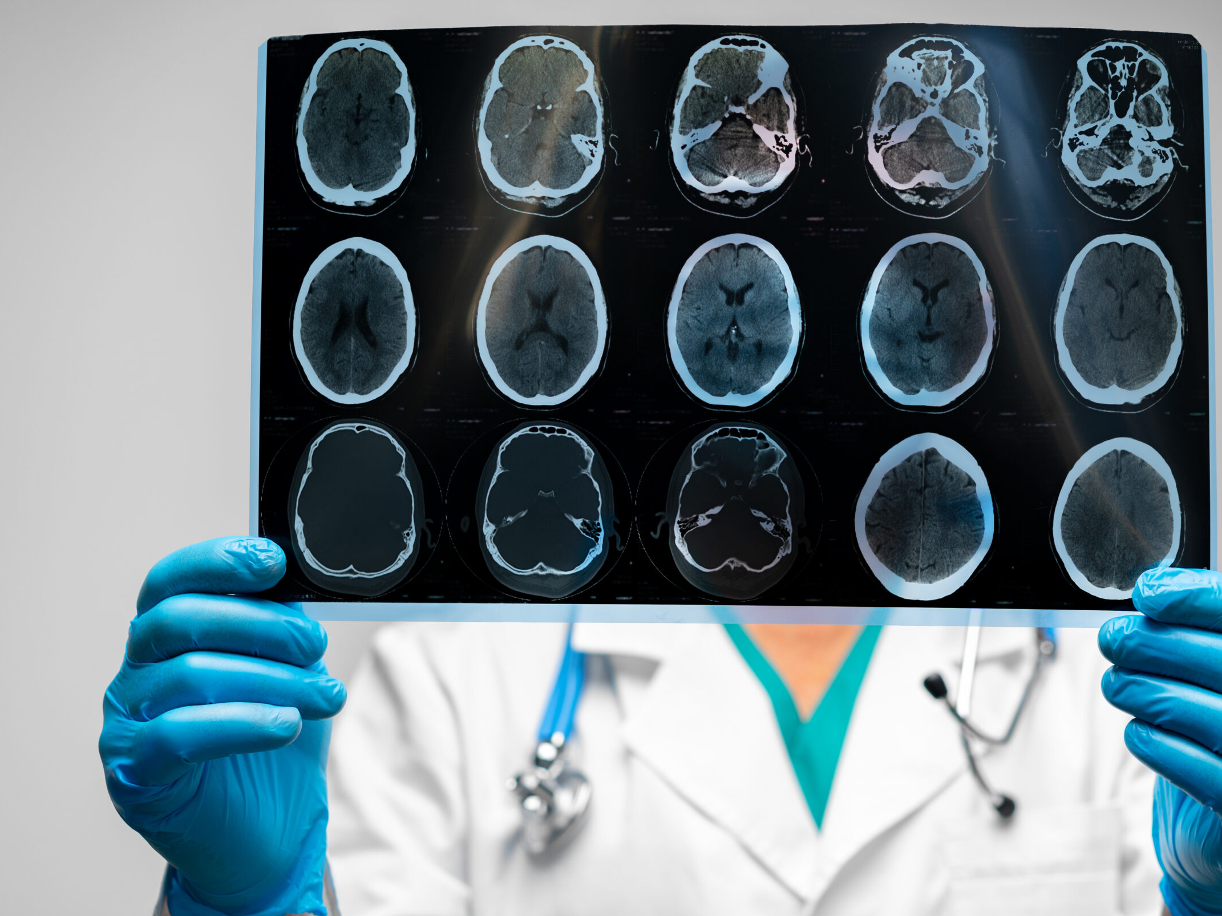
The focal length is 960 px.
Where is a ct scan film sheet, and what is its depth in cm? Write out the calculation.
Location: (733, 324)
Endpoints: (259, 324), (1208, 317)
Size in pixels = √((1208 − 259)² + (324 − 317)²) = 949 px
True size ≈ 40.3 cm
Depth = focal length × true size / size in pixels = 960 × 40.3 / 949 = 40.8 cm
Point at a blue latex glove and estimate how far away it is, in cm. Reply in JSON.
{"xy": [225, 739], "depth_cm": 38.5}
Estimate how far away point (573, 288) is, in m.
0.412
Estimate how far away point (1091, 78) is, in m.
0.408
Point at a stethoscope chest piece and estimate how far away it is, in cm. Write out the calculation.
Location: (551, 797)
Endpoints: (548, 850), (555, 733)
Size in pixels = √((555 − 548)² + (850 − 733)²) = 117 px
True size ≈ 6.5 cm
Depth = focal length × true size / size in pixels = 960 × 6.5 / 117 = 53.3 cm
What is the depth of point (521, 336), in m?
0.412
